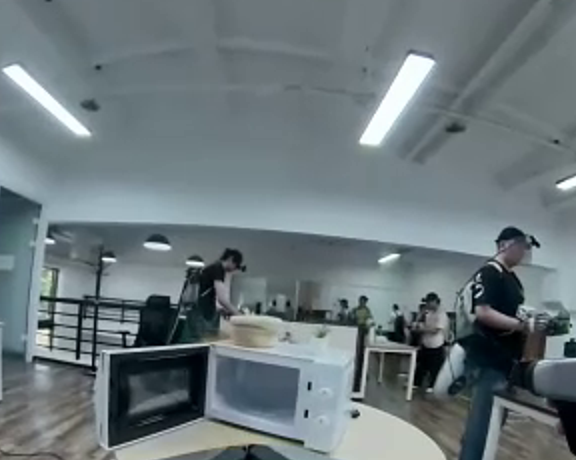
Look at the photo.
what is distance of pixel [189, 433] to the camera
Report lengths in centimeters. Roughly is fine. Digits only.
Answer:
71
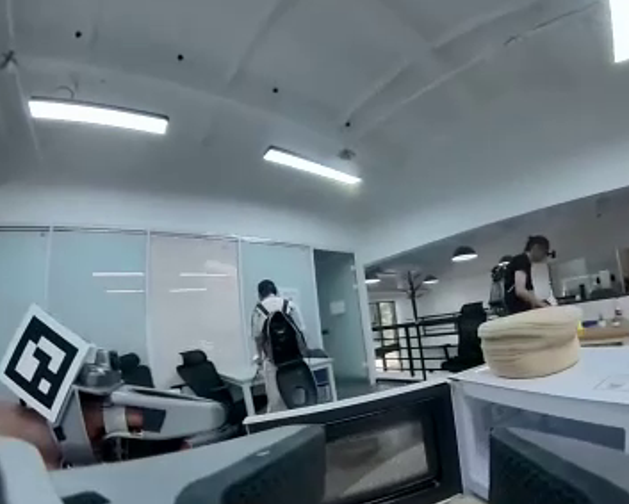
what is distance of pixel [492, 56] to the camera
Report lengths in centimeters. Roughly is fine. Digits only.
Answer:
230
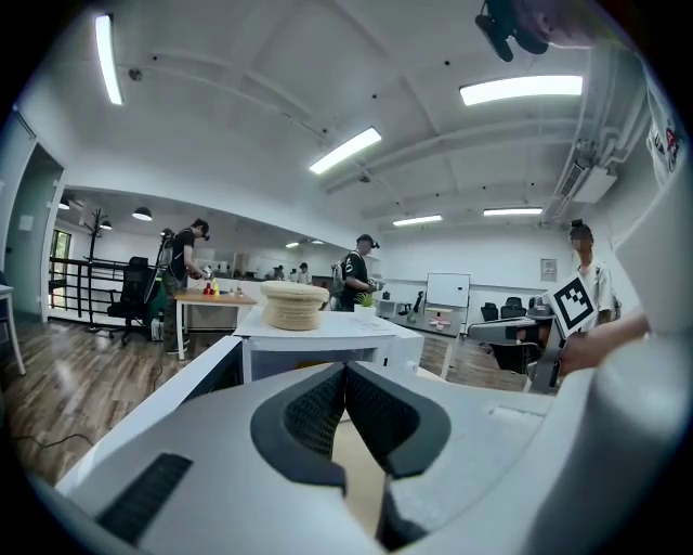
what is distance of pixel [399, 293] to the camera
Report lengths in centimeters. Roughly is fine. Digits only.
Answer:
526
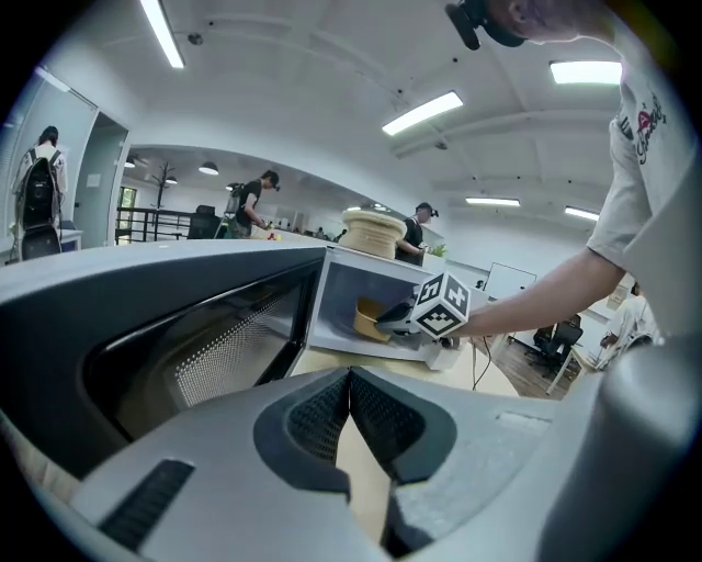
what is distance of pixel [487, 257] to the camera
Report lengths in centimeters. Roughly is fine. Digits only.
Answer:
382
